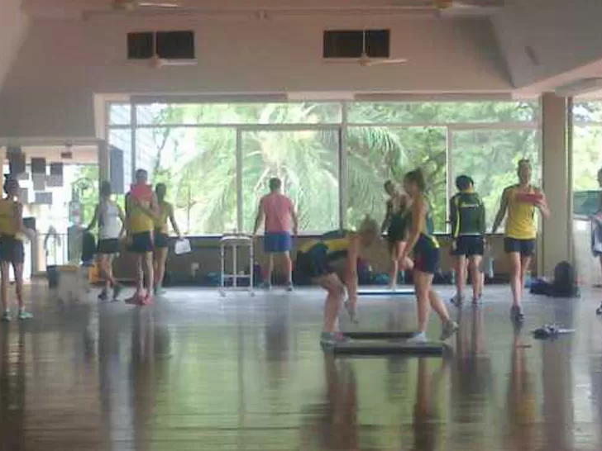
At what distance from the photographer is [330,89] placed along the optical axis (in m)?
16.4

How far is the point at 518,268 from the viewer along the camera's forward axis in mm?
11018

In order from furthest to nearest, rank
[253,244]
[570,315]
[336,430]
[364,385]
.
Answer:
[253,244] > [570,315] > [364,385] > [336,430]

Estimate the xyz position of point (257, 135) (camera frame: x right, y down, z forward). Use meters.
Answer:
(-0.70, -1.45, 17.33)

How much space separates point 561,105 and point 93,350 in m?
9.73

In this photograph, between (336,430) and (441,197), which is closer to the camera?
(336,430)

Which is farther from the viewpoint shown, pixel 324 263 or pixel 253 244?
pixel 253 244

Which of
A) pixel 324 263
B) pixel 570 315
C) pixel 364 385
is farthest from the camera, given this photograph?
pixel 570 315

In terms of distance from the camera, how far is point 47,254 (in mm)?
20484

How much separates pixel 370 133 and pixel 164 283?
13.5ft

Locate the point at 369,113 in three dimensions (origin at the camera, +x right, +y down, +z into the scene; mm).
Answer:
(1108, -1819, 17353)

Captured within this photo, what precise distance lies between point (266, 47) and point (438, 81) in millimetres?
2669

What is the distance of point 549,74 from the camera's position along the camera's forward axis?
14565 millimetres

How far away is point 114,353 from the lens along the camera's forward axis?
8877 mm

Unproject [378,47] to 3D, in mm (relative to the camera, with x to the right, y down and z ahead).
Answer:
(1059, -2440, 14634)

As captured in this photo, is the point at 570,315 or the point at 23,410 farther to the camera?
the point at 570,315

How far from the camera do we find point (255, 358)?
8.53m

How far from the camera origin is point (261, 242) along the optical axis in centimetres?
1697

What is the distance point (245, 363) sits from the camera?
326 inches

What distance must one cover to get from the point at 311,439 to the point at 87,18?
11.1m

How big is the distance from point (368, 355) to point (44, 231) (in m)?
13.8

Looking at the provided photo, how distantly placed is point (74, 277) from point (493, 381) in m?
7.87

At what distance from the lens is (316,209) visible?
17.5 m
